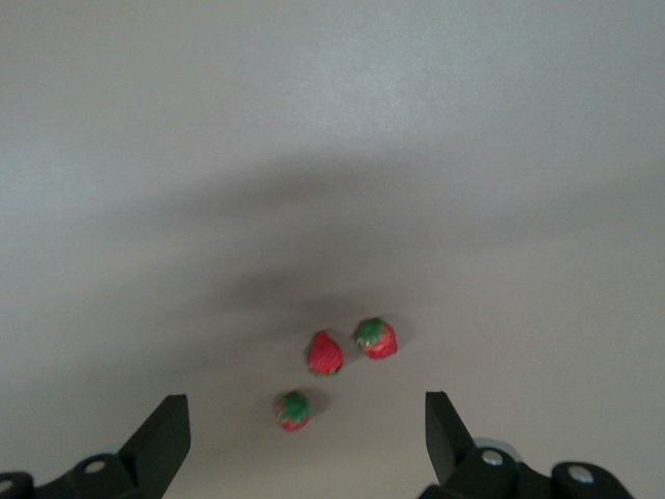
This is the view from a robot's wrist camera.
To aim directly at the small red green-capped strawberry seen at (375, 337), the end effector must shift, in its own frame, down.
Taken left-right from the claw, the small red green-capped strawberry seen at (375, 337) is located 46 millimetres right.
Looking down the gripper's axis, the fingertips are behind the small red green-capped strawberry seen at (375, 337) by 168 millimetres.
